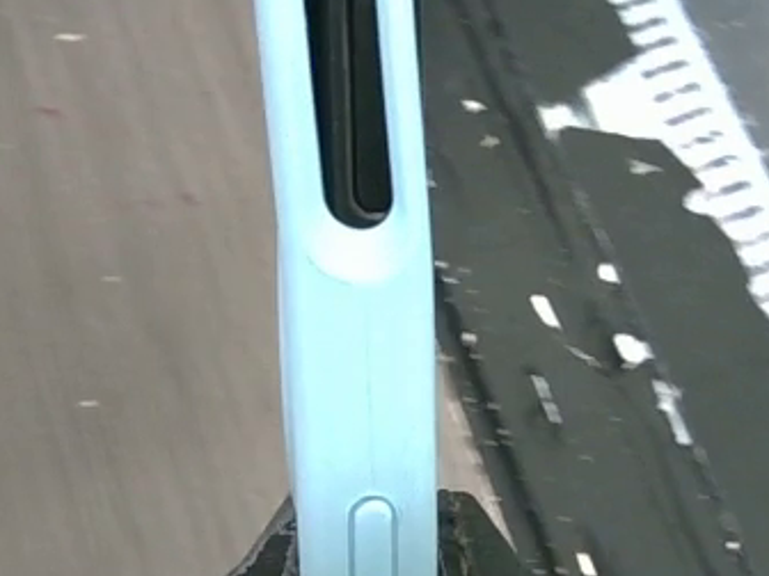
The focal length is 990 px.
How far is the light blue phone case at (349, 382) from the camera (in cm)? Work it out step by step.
Real span ≈ 1.2 cm
Edge pixels: (284, 387), (435, 376)
Span in the image = √((435 - 284)² + (387 - 376)²) = 151 px
Depth = focal length × real span / span in the image = 990 × 1.2 / 151 = 7.9 cm
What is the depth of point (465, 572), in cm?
10.5
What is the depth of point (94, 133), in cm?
39.7
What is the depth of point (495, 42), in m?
0.390
